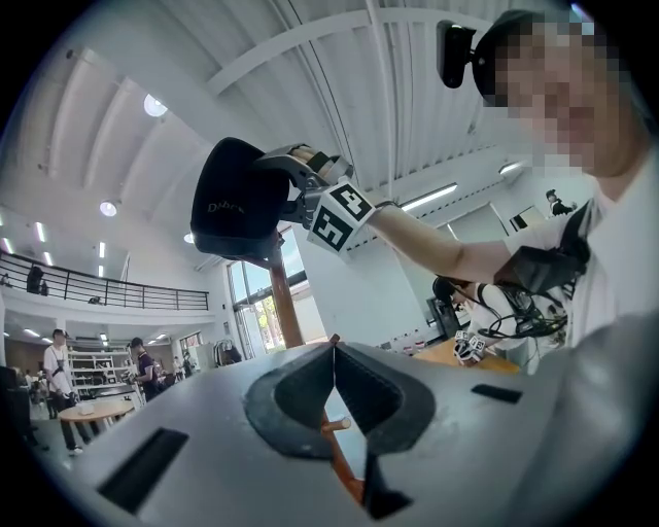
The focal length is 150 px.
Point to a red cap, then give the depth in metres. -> I can't find the red cap in this picture.
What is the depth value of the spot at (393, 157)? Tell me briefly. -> 1.64 m.
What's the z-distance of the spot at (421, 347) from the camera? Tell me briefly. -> Roughly 3.06 m from the viewpoint.
